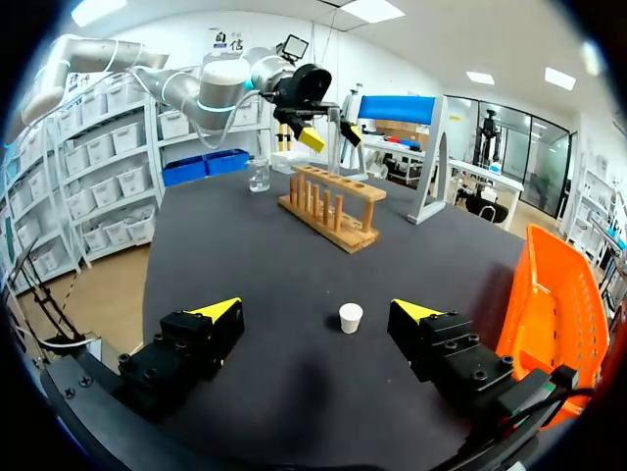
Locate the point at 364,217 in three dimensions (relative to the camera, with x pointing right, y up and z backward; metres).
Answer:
(0.073, 0.019, -0.315)

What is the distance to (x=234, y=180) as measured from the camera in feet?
2.203

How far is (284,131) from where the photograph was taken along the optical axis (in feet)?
7.582

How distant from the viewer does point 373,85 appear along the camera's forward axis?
291.0cm

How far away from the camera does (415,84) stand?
3.476m

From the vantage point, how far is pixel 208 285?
0.232m

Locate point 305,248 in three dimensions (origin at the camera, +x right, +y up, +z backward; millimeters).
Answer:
(-19, -29, -313)

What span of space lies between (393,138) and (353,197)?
6.650ft

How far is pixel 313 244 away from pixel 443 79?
6108 mm

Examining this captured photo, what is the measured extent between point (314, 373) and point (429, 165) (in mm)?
386

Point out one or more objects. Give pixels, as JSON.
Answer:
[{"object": "glass beaker", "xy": [260, 175]}]

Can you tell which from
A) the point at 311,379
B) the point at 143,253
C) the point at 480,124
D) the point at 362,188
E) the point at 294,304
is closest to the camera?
the point at 311,379

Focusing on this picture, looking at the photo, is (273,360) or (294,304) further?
(294,304)

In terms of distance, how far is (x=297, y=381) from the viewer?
0.452 ft

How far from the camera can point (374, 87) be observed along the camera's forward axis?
2.935 metres

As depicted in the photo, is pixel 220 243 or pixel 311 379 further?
pixel 220 243

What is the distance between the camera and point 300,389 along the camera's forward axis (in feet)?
0.429

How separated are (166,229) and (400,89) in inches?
178.96
